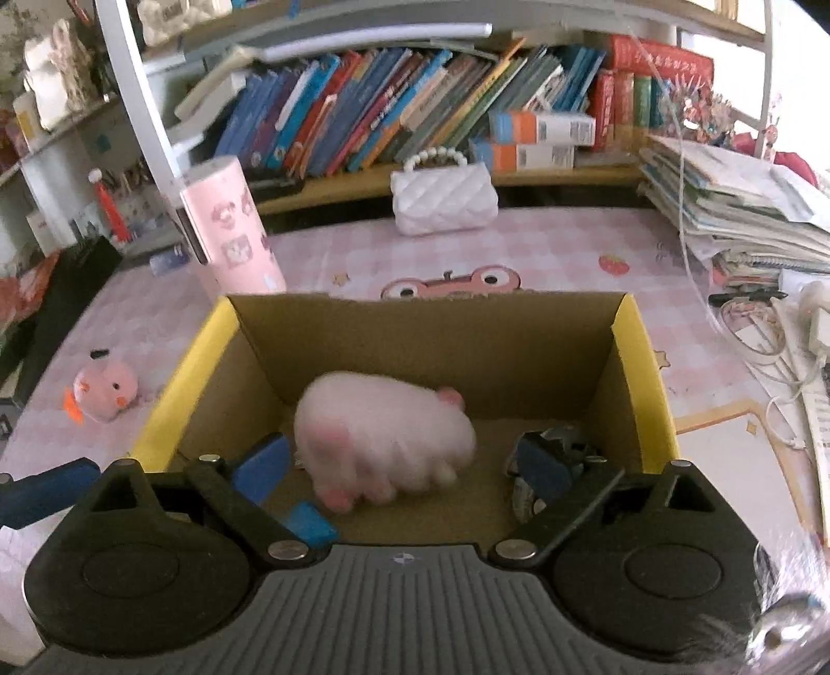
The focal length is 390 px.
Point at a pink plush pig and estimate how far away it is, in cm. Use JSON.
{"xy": [384, 441], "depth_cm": 19.9}
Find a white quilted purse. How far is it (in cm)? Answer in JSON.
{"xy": [441, 200], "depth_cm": 42.3}
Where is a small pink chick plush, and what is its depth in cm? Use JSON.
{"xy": [107, 390], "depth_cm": 30.0}
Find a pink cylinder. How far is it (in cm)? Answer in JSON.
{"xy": [229, 228], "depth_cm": 31.9}
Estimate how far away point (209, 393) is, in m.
0.20
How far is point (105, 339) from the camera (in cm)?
42.3
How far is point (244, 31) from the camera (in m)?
0.39
